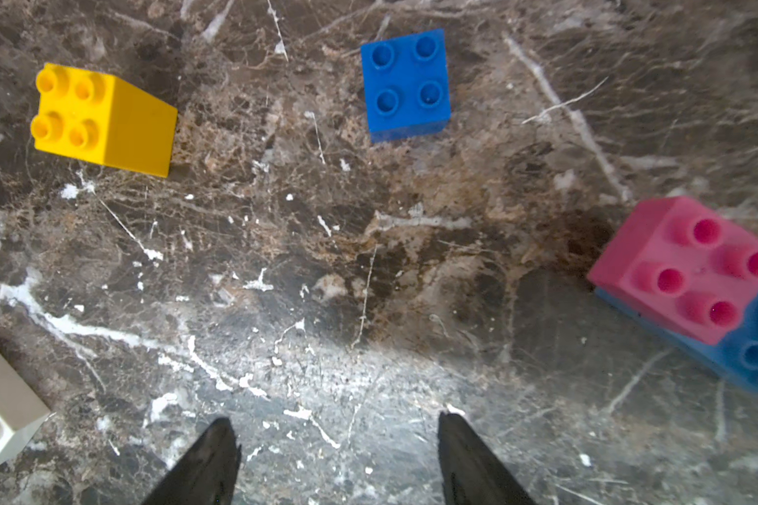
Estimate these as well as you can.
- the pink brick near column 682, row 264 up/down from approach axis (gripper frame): 1.5 in up
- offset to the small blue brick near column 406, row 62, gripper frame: 1.0 in right, 3.5 in up and 3.2 in forward
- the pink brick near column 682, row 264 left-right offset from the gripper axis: 4.1 in right
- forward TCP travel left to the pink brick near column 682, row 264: 1.0 in
